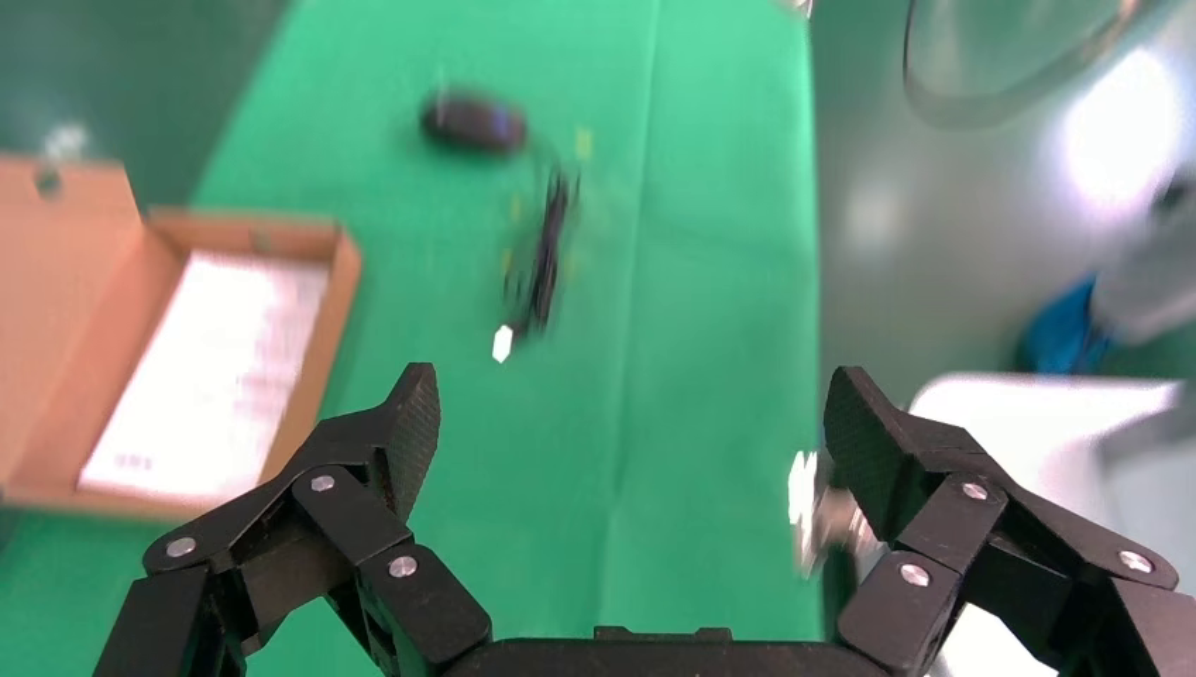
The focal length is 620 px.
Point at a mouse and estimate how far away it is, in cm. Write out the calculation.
Pixel: (467, 120)
Endpoints: (421, 112), (527, 131)
Size in pixels = √((527 - 421)² + (131 - 112)²) = 108 px
True size ≈ 9.8 cm
Depth = focal length × true size / size in pixels = 620 × 9.8 / 108 = 56.3 cm
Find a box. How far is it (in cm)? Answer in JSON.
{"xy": [93, 260], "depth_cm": 47.3}
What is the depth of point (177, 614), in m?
0.08
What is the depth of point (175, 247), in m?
0.52
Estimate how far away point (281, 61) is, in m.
0.64
